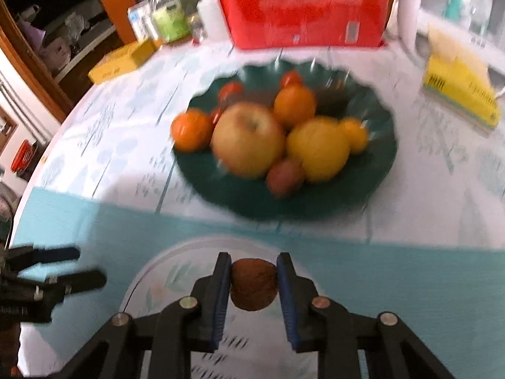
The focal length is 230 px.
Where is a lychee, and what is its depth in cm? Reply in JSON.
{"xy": [284, 176], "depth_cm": 18.0}
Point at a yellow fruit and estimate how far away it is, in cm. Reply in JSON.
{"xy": [317, 150], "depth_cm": 17.0}
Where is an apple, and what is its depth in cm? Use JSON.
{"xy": [248, 139], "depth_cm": 17.2}
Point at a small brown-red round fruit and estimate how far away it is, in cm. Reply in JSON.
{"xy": [253, 284], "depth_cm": 11.2}
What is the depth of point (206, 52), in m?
0.386
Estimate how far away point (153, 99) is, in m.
0.333
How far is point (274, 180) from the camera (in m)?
0.183
